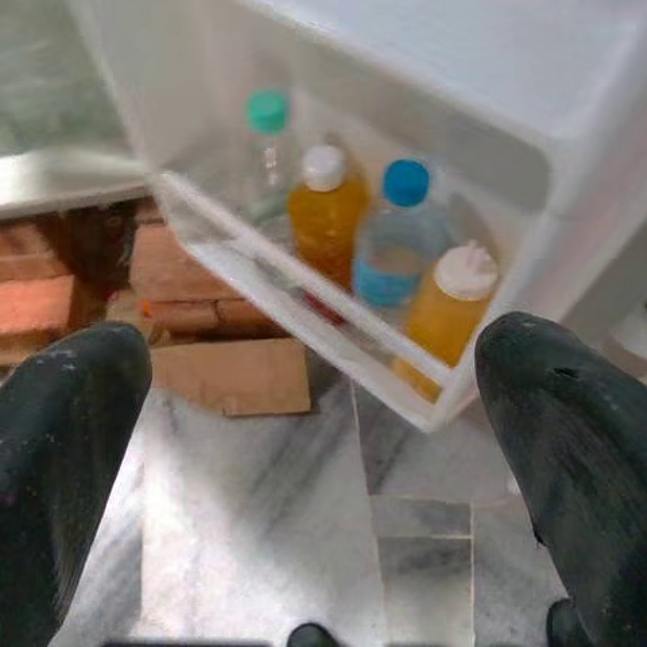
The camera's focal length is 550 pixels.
[request] Planning a pinch grasp on the green cap at 266,108: how wide is it?
Options: 1.2 inches | 0.1 inches | 0.6 inches | 0.3 inches
[reply] 1.2 inches
